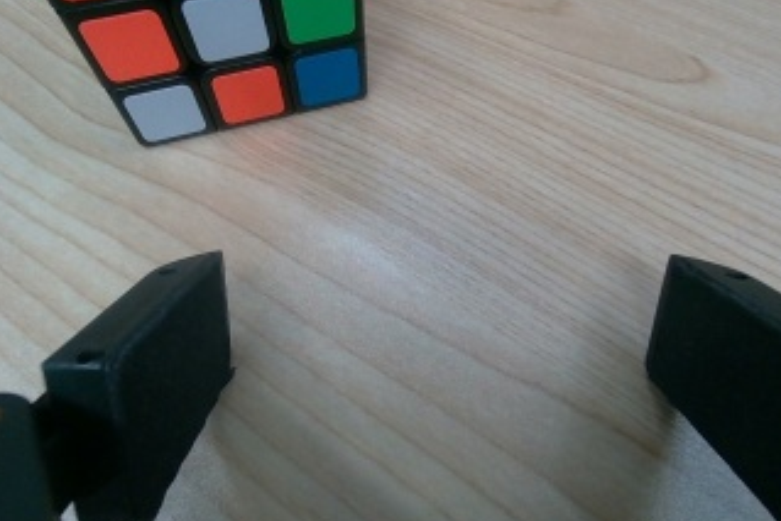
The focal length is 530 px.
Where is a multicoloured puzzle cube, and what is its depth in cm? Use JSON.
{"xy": [216, 45], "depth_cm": 10.6}
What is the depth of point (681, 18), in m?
0.15
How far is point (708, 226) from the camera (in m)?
0.12
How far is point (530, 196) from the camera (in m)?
0.12
